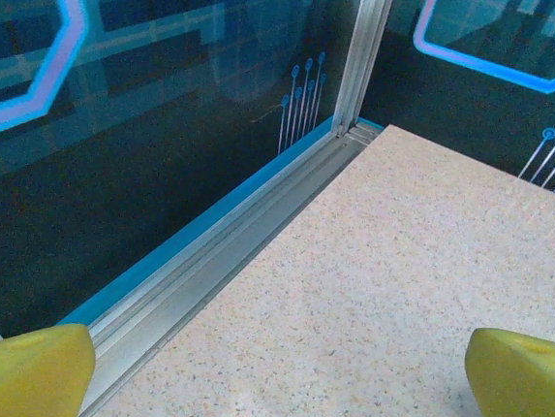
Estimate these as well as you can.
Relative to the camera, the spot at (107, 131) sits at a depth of 31 cm.
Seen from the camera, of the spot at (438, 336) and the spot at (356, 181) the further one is the spot at (356, 181).
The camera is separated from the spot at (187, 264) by 44 cm.
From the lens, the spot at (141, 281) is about 42 cm away.
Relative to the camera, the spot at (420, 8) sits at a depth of 59 cm.
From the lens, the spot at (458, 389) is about 36 cm away.
